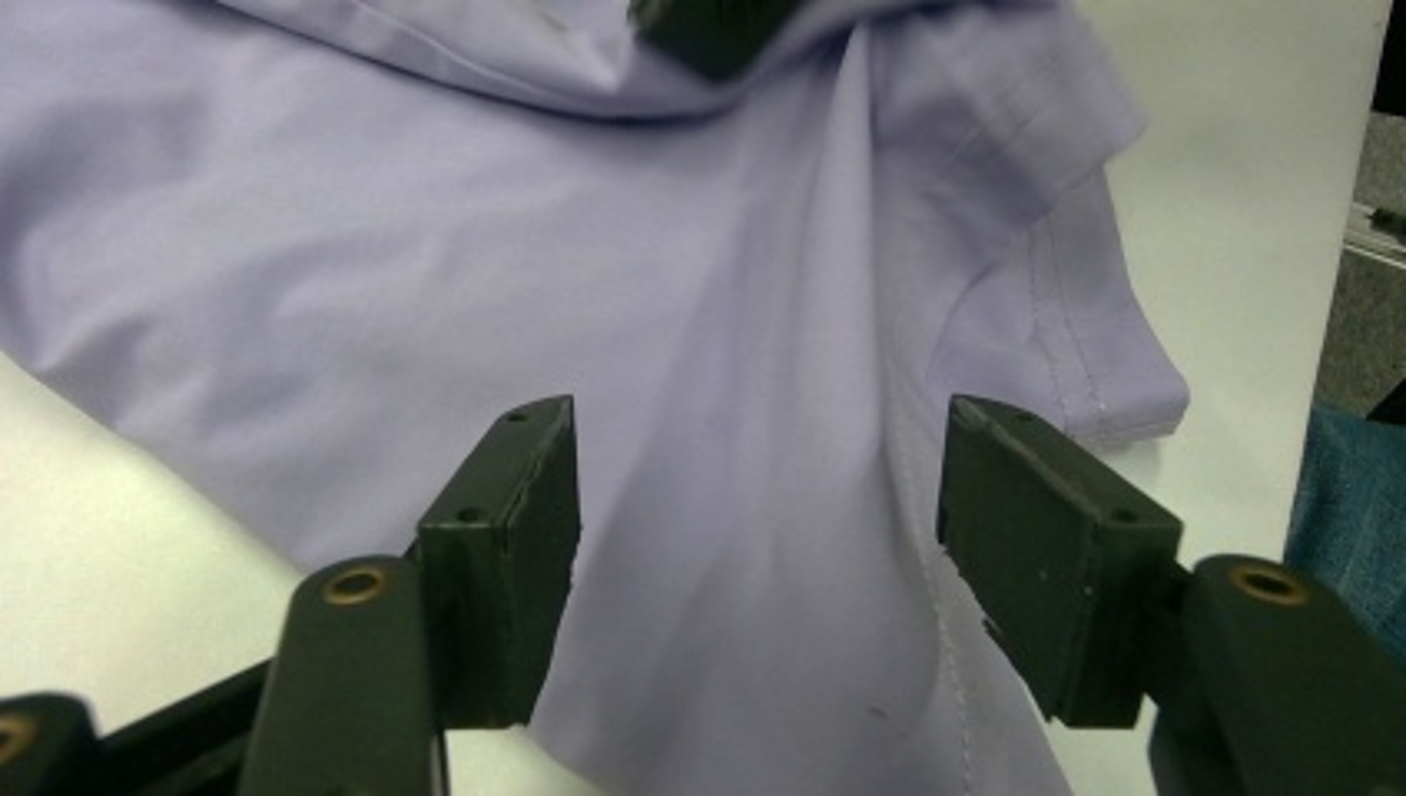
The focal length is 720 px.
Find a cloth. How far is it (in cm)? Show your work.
Position in the image: (664, 300)
Edge pixels: (71, 398), (1185, 398)
Span in the image = 1185 − 71 = 1114 px
Actual span ≈ 21.7 cm
Distance from the camera = focal length × actual span ÷ span in the image = 720 × 21.7 ÷ 1114 = 14.0 cm
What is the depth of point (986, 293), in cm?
15.9
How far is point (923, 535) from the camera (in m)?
0.118
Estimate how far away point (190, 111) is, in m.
0.169
